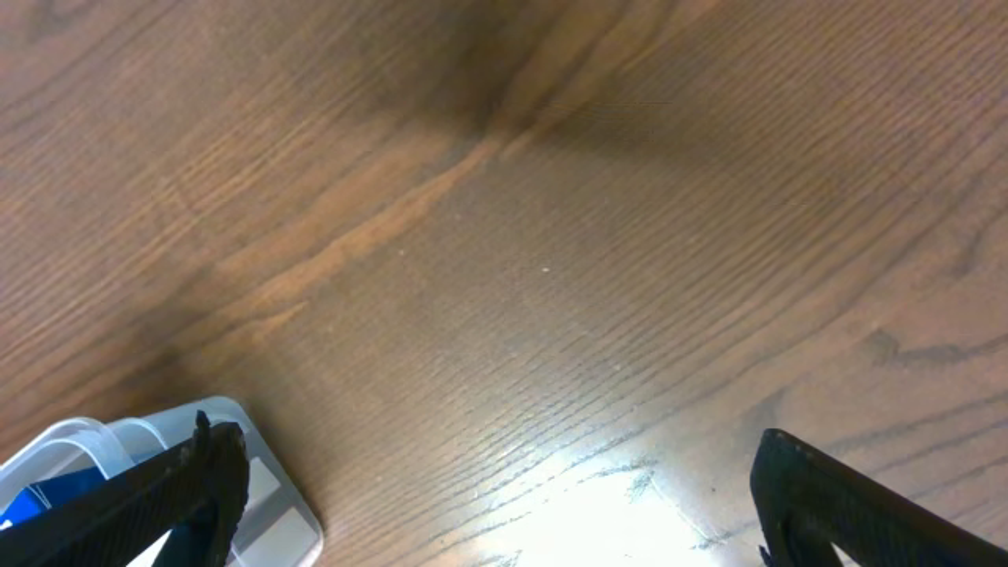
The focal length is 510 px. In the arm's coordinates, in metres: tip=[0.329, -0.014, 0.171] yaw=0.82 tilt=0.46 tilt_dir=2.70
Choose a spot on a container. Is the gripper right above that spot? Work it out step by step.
Container: pixel (277, 536)
Spot straight below the gripper: (551, 350)
Offset right in the image ≈ -0.141 m
Offset up in the image ≈ -0.099 m
Image right, in the arm's axes = (cos(yaw), sin(yaw)) = (cos(0.82), sin(0.82)) = (0.682, 0.731)
Image up, in the arm's axes = (-sin(yaw), cos(yaw)) = (-0.731, 0.682)
Move = offset right × image right + offset up × image up = -0.141 × (0.682, 0.731) + (-0.099) × (-0.731, 0.682) = (-0.024, -0.171) m
Goal = tip + move = (0.329, -0.014) + (-0.024, -0.171) = (0.305, -0.185) m
Length of the move = √((-0.024)² + (-0.171)²) = 0.173 m
Lined up (within 0.02 m)? 0.173 ≥ 0.02, so no
